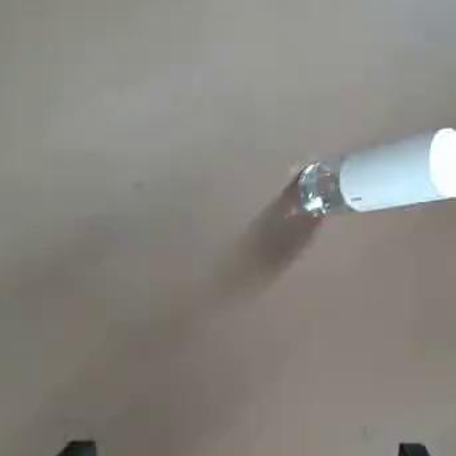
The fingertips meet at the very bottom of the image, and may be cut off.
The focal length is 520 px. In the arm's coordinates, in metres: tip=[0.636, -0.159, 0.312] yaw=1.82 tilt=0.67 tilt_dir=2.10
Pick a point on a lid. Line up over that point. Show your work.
Lid: pixel (452, 164)
Going straight down, the gripper lands at: (35, 362)
Error right in the image ≈ 0.294 m
Error up in the image ≈ 0.165 m
Image right, in the arm's axes = (cos(yaw), sin(yaw)) = (cos(1.82), sin(1.82)) = (-0.247, 0.969)
Image up, in the arm's axes = (-sin(yaw), cos(yaw)) = (-0.969, -0.247)
Move = error right * image right + error up * image up = 0.294 * (-0.247, 0.969) + 0.165 * (-0.969, -0.247) = (-0.233, 0.244) m
Target = tip + move = (0.636, -0.159) + (-0.233, 0.244) = (0.403, 0.085) m
Distance to move = sqrt((-0.233)^2 + 0.244^2) = 0.337 m
Lined up before moving (within 0.02 m)? 0.337 >= 0.02, so no
